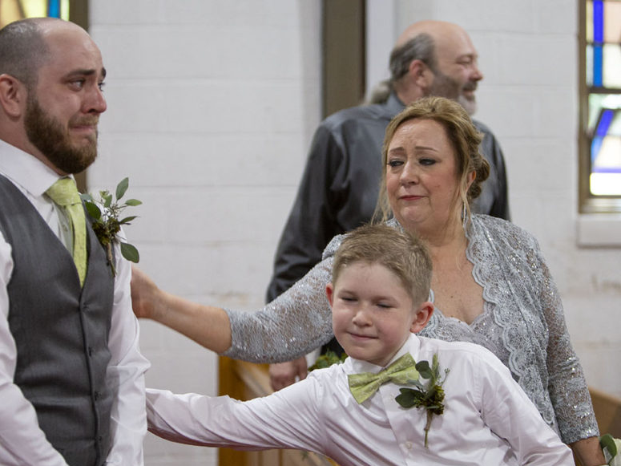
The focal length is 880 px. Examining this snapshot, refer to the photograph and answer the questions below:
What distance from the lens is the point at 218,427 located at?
1815 mm

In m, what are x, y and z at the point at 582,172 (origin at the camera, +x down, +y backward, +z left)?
(-0.30, -4.42, -1.37)

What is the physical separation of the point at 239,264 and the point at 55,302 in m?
2.65

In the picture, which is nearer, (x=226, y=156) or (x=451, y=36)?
(x=451, y=36)

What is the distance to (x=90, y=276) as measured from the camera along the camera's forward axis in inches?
62.2

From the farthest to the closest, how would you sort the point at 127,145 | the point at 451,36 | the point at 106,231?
1. the point at 127,145
2. the point at 451,36
3. the point at 106,231

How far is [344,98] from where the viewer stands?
4059 mm

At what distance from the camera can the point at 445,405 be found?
1684 mm

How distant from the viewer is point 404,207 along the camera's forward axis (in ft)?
6.62

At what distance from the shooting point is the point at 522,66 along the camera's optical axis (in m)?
4.21

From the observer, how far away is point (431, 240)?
2.09m

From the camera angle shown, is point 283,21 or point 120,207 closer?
point 120,207

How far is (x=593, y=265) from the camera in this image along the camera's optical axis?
14.1ft

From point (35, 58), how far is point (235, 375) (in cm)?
247

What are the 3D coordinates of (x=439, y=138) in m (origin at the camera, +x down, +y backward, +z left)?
(-0.22, -2.04, -0.30)

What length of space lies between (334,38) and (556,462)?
9.20 ft

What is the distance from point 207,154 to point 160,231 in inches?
16.5

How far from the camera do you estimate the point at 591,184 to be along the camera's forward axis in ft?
14.7

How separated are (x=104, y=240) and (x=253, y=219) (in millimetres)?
2491

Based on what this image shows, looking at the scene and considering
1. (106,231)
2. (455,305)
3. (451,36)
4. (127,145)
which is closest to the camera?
(106,231)

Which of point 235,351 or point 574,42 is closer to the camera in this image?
point 235,351

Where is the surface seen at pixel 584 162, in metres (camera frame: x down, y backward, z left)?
(-0.36, -4.43, -1.39)

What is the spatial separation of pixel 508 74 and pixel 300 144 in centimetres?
105
